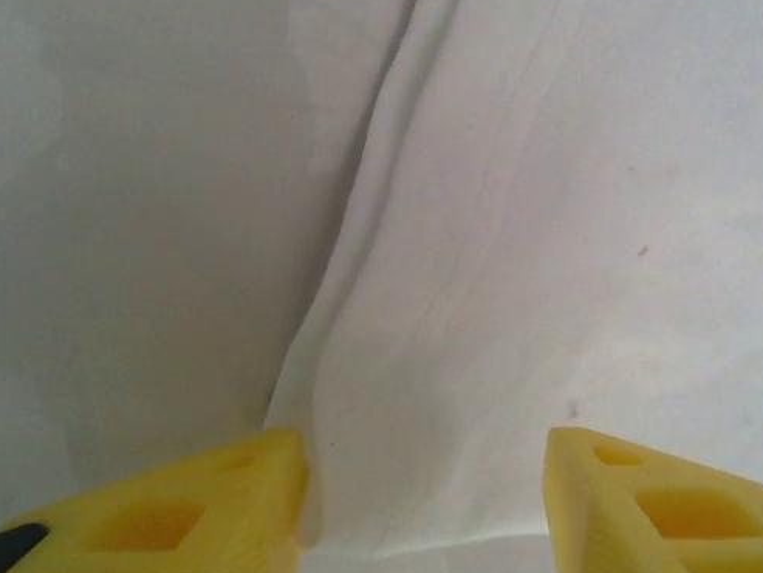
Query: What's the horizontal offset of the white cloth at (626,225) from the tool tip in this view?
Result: 3.6 centimeters right
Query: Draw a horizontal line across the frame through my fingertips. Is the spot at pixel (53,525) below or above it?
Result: below
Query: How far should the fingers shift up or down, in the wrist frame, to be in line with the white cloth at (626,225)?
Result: 2.6 centimeters up
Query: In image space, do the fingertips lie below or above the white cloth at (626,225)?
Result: below
